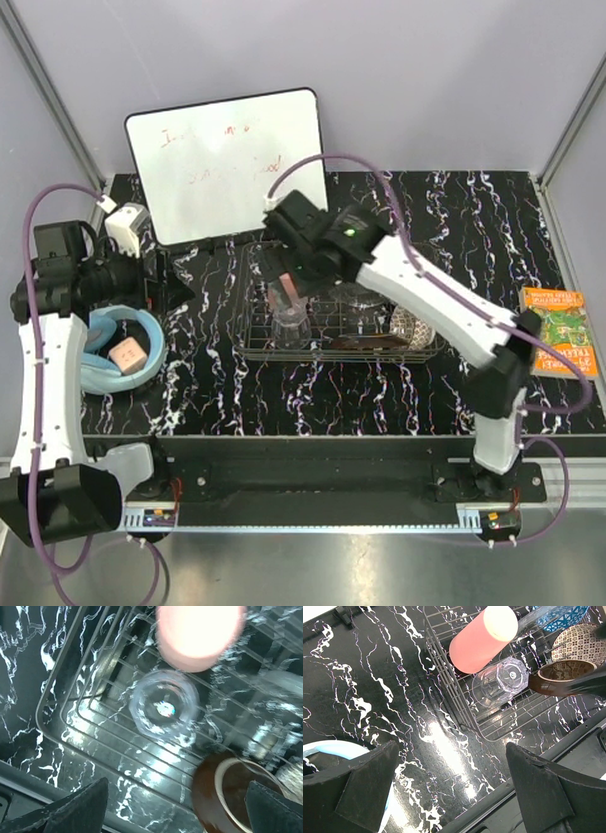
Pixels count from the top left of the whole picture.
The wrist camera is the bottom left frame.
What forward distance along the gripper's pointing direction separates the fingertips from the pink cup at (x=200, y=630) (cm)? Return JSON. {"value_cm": 10.1}
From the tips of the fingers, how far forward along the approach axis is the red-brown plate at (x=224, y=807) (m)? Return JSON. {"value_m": 0.043}
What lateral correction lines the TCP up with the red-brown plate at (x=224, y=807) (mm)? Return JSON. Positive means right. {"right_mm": 53}
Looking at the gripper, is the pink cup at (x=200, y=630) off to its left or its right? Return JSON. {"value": "right"}
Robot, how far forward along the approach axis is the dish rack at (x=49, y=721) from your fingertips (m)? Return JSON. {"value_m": 0.183}
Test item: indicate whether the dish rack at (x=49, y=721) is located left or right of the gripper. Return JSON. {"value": "left"}
